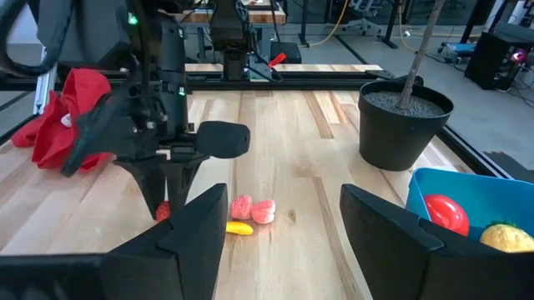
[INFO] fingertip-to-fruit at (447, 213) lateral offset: 17 centimetres to the right.
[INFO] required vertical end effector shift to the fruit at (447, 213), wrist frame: 10 centimetres down.
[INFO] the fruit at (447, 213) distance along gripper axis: 13 centimetres.
